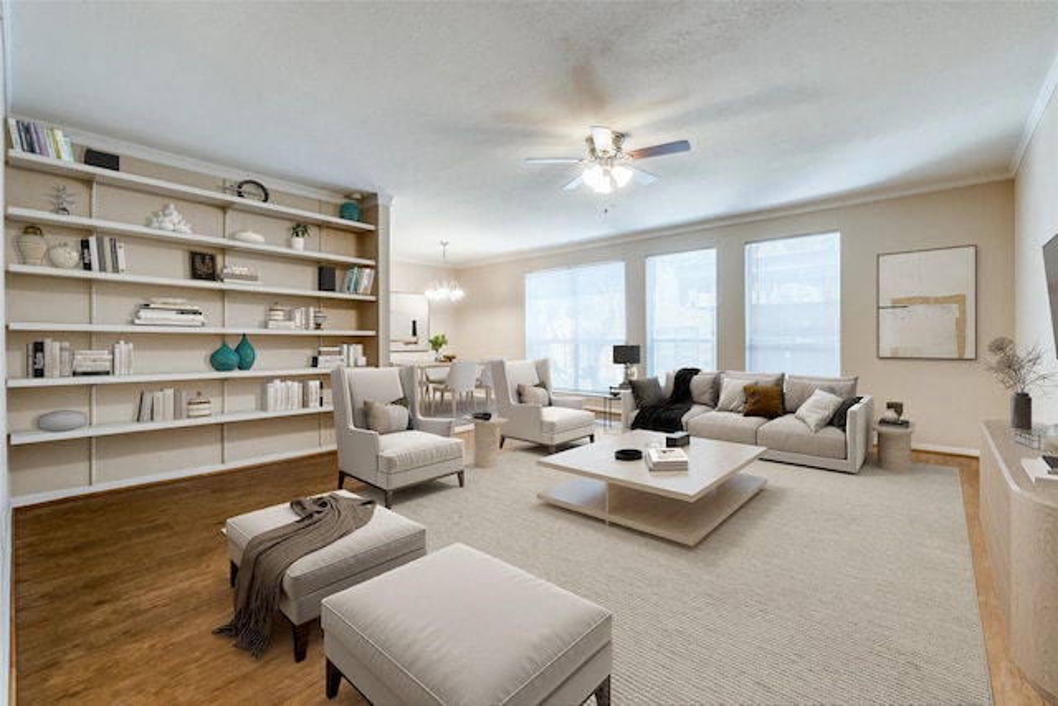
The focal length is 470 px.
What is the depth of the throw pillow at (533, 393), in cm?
510.2
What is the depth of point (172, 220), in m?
4.082
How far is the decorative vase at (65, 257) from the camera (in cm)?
357.6
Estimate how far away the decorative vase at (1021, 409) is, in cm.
276.0
